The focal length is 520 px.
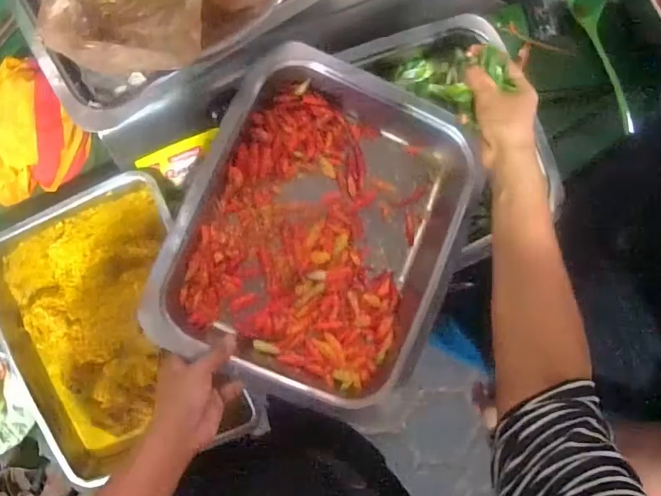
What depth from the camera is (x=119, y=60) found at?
36.1cm

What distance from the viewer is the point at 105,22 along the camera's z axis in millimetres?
431

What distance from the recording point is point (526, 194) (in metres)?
0.412

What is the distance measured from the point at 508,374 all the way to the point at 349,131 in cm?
30.4

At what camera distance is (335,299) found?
0.542 metres

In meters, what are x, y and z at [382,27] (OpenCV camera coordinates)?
(0.065, -0.260, 0.577)

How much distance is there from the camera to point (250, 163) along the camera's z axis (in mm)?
523

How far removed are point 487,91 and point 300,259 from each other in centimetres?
24.7

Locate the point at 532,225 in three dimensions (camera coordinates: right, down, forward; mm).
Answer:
(168, -15, 410)

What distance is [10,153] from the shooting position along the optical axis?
19.60 inches

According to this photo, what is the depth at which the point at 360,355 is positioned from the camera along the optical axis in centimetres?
53.8

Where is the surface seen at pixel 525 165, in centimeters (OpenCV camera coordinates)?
(16.6, -6.6, 41.6)

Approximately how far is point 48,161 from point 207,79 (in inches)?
8.67

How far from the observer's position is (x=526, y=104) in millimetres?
443

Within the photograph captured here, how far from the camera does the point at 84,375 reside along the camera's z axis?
57.4 centimetres
